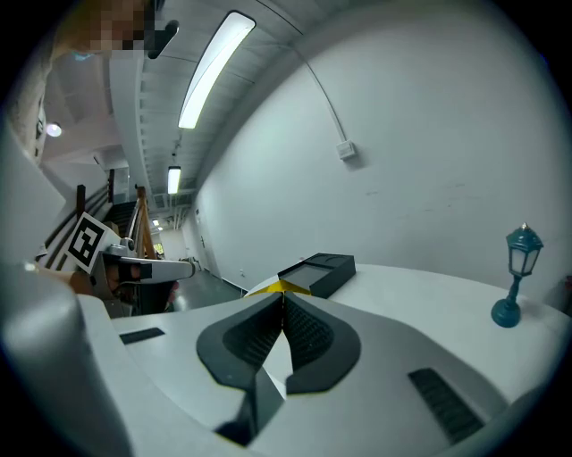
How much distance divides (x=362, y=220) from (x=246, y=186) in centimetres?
121.9

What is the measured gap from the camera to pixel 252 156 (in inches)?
50.17

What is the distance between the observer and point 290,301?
0.291ft

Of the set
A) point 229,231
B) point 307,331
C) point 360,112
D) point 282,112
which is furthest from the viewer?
point 229,231

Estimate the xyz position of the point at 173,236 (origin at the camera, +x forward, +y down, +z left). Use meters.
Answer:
(3.906, 0.410, 3.909)

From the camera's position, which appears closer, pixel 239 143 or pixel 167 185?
pixel 239 143

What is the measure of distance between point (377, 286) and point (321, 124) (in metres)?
0.93

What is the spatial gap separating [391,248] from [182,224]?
5.64 metres

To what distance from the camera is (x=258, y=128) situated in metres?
1.14

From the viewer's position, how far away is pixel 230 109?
1.39 metres

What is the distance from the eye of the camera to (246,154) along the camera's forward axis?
4.423 feet

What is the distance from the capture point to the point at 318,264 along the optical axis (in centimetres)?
54.3

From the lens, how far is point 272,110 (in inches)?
38.69

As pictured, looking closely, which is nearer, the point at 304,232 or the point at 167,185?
the point at 304,232

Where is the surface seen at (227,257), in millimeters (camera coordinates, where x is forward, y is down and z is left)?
(2274, 580, 1047)

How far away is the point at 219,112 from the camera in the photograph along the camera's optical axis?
139.4 centimetres

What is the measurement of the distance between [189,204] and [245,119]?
353.4 cm

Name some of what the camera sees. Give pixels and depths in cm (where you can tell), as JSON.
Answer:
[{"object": "teal lamp", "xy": [516, 277]}, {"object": "box", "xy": [317, 267], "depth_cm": 54.2}]
